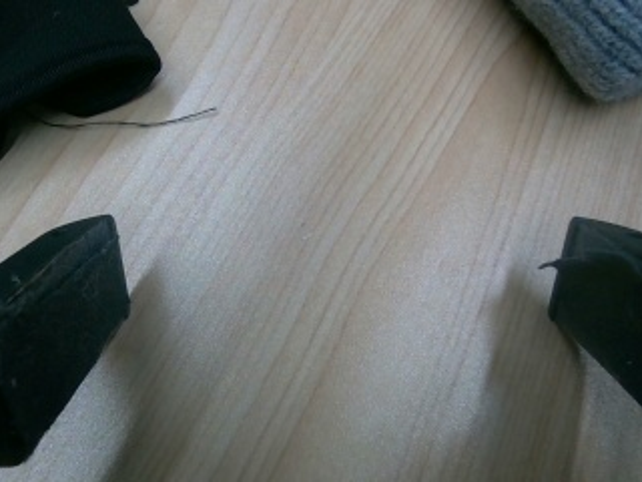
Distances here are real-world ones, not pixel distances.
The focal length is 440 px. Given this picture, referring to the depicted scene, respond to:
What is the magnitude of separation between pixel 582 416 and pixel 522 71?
0.090m

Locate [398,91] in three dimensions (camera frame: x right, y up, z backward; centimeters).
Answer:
(2.1, 4.1, -11.8)

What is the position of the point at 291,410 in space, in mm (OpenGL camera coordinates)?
(-6, -34, -87)

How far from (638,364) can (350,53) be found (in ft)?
0.326

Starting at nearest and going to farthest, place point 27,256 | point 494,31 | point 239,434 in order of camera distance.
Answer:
point 27,256 → point 239,434 → point 494,31

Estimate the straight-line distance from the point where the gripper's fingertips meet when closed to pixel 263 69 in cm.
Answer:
5.5

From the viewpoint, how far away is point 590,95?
0.114 meters

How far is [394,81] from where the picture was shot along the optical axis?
0.120 metres

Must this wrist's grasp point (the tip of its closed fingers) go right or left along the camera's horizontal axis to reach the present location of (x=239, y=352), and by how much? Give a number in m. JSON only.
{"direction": "left", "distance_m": 0.024}

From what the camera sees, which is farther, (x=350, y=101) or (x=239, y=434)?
(x=350, y=101)

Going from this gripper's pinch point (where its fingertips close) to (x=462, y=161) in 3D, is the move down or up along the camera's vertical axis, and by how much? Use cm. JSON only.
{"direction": "up", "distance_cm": 2.2}

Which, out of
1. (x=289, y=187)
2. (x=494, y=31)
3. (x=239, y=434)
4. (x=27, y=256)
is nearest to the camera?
(x=27, y=256)

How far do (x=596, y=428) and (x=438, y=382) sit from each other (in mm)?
33

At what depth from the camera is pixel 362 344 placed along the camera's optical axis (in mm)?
93

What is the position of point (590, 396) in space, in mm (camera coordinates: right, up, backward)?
(56, -32, -91)

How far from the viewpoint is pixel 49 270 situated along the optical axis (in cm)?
6.2

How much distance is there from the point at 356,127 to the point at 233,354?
64 millimetres

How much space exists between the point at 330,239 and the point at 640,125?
9.0 centimetres

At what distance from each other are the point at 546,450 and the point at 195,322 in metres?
0.076

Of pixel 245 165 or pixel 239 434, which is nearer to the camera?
pixel 239 434

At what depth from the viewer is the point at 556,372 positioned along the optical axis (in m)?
0.092

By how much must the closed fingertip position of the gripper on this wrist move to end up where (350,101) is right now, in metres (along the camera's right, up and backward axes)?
(0.001, 0.039, -0.005)

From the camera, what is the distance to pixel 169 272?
0.318 feet

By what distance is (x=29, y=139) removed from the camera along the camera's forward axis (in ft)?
0.356

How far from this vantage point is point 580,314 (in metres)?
0.079

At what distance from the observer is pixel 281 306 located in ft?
0.312
